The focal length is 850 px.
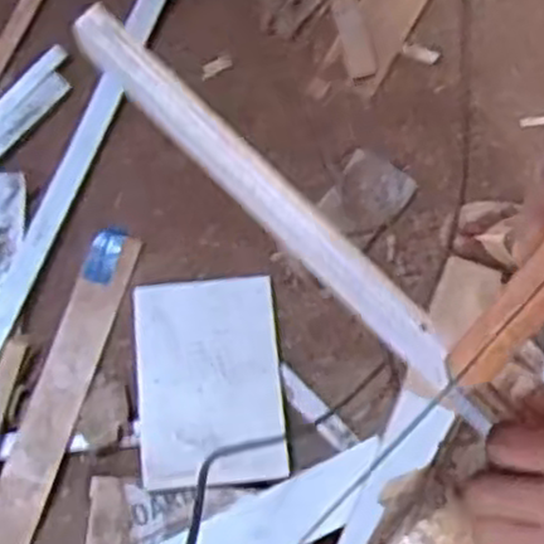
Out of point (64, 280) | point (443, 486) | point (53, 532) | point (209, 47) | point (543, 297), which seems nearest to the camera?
point (543, 297)

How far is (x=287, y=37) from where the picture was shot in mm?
1427

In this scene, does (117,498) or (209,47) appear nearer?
(117,498)

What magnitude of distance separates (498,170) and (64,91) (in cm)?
69.5

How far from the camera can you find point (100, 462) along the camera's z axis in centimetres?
118.2

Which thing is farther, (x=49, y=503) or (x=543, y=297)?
(x=49, y=503)

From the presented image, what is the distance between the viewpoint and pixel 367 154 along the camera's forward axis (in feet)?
4.40

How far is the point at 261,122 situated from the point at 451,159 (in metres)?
0.31

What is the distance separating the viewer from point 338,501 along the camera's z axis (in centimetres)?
115.3

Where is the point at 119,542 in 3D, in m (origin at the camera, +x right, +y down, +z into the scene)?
(-0.206, 0.363, 1.144)

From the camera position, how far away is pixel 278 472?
1164mm

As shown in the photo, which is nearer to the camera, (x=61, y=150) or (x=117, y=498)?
(x=117, y=498)

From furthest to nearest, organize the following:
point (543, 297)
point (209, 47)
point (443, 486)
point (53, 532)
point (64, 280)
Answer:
1. point (209, 47)
2. point (64, 280)
3. point (53, 532)
4. point (443, 486)
5. point (543, 297)

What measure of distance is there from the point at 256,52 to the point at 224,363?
0.54 metres

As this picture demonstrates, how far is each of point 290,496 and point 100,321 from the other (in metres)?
0.37

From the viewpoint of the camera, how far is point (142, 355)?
1.22 metres

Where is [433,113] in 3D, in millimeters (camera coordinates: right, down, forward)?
(261, -255, 1380)

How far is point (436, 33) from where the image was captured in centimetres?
141.5

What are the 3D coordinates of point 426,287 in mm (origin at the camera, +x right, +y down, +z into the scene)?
(234, 24, 1300)

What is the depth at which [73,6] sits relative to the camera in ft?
4.56

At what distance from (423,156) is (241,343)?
427mm

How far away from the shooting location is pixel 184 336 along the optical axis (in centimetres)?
122.6

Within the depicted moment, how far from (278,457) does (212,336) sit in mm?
195
